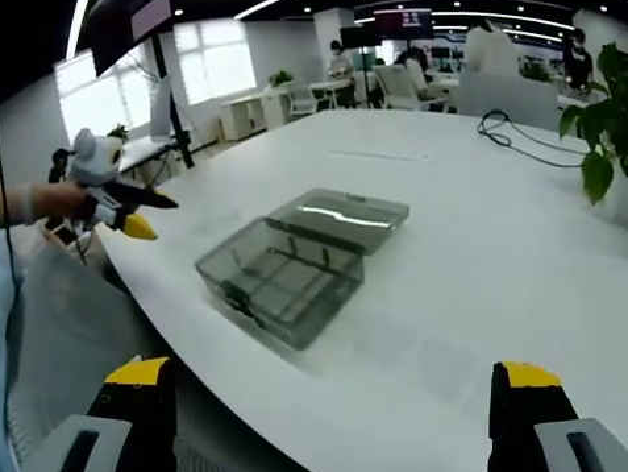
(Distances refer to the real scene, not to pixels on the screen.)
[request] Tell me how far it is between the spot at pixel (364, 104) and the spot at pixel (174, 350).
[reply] The direct distance between the spot at pixel (364, 104) and the spot at pixel (174, 350) works out to 439.8 cm.
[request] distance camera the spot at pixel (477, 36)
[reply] The range from the camera to the spot at pixel (477, 36) is 152.0 cm.
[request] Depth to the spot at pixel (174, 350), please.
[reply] The distance between the lens and the spot at pixel (174, 350) is 26.2 cm.
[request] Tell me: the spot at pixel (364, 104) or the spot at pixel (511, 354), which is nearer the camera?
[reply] When the spot at pixel (364, 104) and the spot at pixel (511, 354) are compared by distance to the camera, the closer is the spot at pixel (511, 354).
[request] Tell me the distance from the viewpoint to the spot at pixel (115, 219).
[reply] The camera is separated from the spot at pixel (115, 219) by 29.0 cm.
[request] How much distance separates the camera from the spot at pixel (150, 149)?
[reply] In this image, the depth of the spot at pixel (150, 149) is roughly 87.0 cm.
